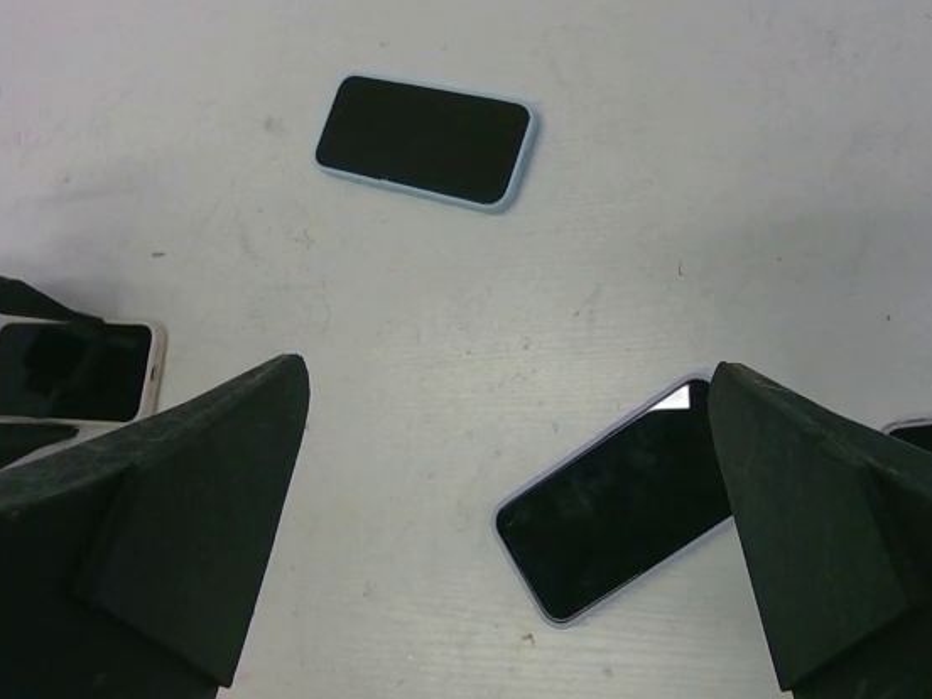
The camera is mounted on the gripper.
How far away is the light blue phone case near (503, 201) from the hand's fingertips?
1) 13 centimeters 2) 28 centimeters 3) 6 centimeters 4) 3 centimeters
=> 2
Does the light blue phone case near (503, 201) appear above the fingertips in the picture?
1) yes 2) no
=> 1
